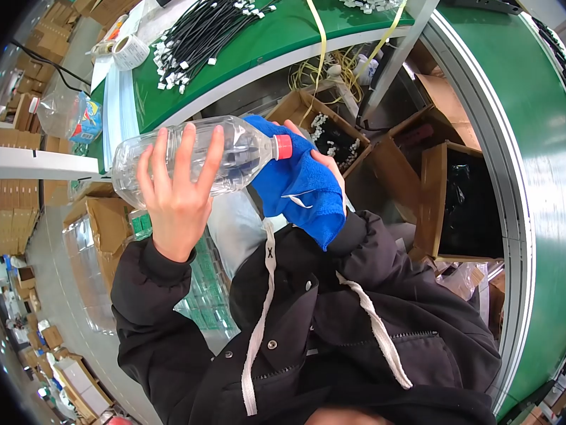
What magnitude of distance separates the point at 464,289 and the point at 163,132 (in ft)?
3.846

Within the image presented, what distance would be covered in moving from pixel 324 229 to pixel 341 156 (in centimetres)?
73.8

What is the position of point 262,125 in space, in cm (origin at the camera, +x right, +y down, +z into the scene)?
(-2.8, -11.2, 26.6)

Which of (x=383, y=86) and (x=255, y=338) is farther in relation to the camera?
(x=383, y=86)

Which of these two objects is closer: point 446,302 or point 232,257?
point 446,302

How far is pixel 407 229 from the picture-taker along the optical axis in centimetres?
97.5

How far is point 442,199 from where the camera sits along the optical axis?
1.536 ft

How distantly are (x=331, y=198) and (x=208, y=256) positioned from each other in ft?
2.337

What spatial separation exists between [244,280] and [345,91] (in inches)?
37.06

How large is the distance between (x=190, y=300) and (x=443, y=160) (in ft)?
3.496

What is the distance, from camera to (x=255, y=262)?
0.460 metres

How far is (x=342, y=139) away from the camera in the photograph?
0.913m

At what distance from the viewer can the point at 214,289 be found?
2.710 ft

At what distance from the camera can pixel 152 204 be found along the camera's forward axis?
193 millimetres

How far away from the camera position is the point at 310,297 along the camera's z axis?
0.246 metres

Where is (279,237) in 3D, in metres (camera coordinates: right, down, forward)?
(-0.007, 0.053, 0.473)

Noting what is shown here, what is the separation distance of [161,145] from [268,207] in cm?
18.3

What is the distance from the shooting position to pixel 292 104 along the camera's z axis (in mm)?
959

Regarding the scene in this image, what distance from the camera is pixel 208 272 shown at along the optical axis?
0.834 metres

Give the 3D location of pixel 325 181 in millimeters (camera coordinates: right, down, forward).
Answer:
(48, -34, 239)
